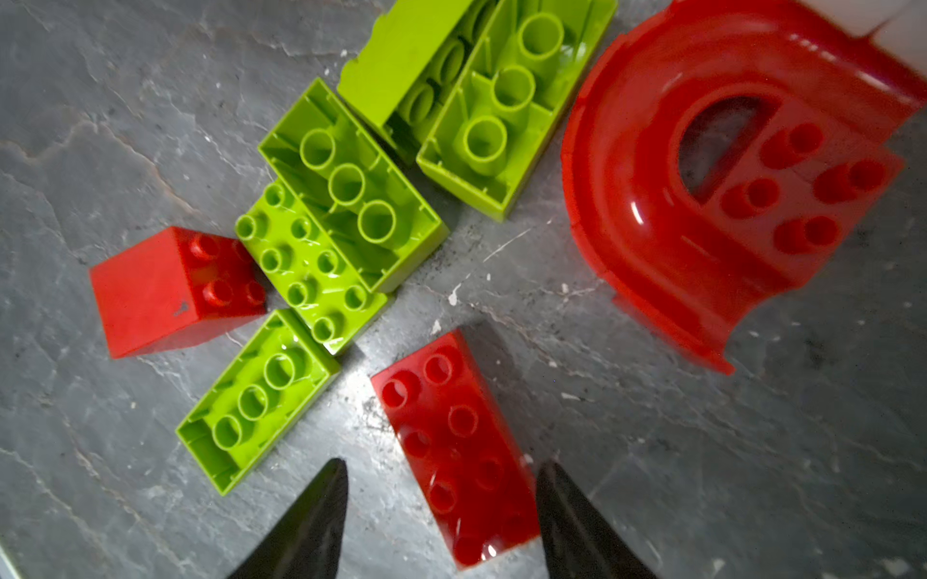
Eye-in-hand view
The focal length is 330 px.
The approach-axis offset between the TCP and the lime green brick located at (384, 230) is 4.7 centimetres.
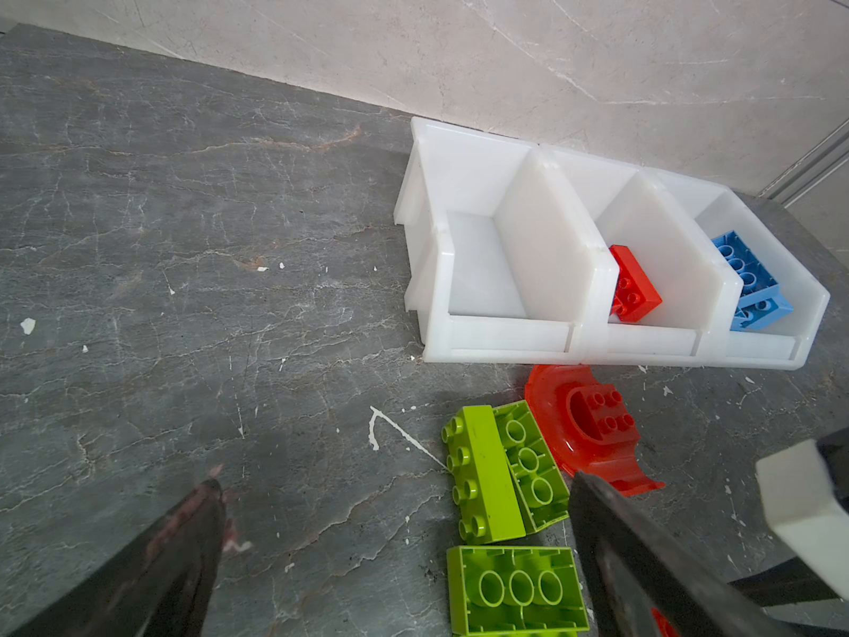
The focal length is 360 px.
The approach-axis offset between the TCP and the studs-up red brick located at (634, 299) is 22.1 centimetres.
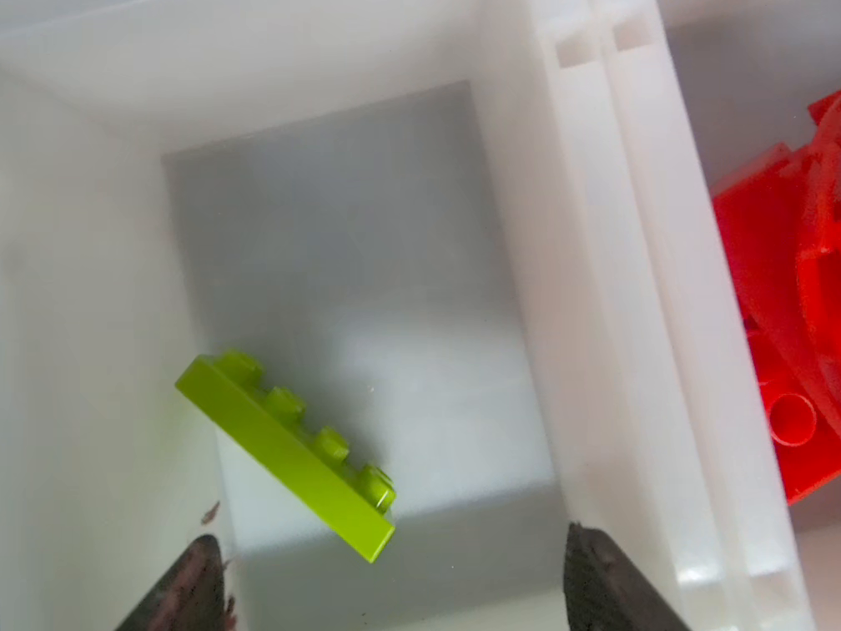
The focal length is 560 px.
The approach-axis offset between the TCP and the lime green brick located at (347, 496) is 3.7 centimetres.
